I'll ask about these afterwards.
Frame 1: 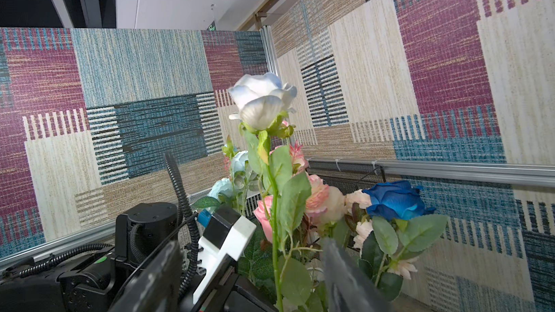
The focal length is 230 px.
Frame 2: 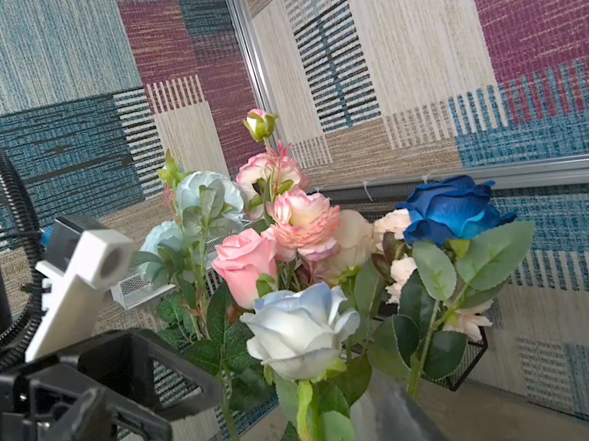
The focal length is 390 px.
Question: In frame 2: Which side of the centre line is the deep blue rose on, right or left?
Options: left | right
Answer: right

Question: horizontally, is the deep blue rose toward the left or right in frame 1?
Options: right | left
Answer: right

